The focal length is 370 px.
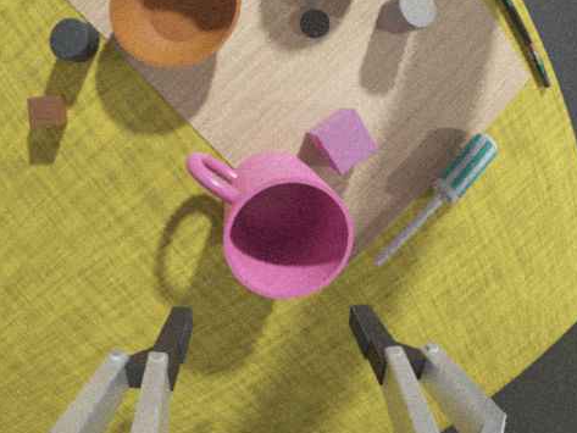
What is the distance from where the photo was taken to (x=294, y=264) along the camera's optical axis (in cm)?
26.4

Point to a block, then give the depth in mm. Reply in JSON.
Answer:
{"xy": [343, 139], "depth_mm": 262}

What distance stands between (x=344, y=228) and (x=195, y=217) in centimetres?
13.3

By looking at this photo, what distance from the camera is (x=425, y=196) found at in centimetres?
32.7

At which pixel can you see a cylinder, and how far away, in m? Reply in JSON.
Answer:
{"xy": [73, 40], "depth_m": 0.214}

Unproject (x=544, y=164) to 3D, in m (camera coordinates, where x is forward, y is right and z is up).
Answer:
(0.340, 0.280, 0.050)

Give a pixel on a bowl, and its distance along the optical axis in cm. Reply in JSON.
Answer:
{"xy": [175, 4], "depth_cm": 24.0}

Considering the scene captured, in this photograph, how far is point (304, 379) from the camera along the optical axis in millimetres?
374

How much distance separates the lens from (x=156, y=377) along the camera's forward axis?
0.348ft

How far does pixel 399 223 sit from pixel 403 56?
0.479 ft

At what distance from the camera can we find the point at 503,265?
370 mm

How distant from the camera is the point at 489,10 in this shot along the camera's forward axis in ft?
0.920

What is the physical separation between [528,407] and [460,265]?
26.3 cm

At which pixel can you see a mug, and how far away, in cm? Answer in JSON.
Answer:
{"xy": [277, 222], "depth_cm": 30.7}

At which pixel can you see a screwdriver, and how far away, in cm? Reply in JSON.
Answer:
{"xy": [448, 186], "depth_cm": 30.0}

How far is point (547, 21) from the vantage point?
106.1cm

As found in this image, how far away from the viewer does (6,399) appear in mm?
339

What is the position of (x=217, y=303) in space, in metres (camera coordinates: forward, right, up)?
(0.329, -0.063, -0.079)

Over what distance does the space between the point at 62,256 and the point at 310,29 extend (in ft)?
0.943

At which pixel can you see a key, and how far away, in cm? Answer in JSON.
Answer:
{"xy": [314, 16], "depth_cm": 25.9}
